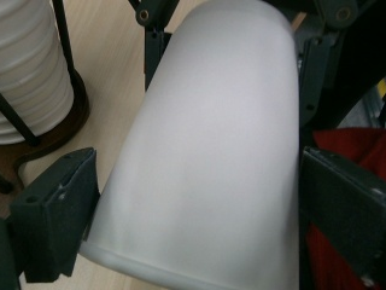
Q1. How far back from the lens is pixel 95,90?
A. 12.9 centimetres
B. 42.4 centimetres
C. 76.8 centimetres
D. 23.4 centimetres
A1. D.

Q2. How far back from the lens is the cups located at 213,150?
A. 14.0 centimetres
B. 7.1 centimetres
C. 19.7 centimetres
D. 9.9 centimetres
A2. B.

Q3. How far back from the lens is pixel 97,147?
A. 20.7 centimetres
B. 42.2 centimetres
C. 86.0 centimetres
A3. A.

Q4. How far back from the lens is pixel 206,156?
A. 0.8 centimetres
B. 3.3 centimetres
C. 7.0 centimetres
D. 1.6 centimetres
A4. C.

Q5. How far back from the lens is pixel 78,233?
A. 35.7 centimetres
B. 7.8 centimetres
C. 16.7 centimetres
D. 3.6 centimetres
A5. B.

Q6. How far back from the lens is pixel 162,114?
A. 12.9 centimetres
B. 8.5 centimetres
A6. B.

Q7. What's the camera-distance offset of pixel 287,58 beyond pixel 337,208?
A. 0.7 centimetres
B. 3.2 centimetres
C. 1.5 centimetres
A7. B.

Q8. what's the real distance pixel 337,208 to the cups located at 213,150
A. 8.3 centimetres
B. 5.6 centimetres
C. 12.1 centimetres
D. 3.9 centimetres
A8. D.

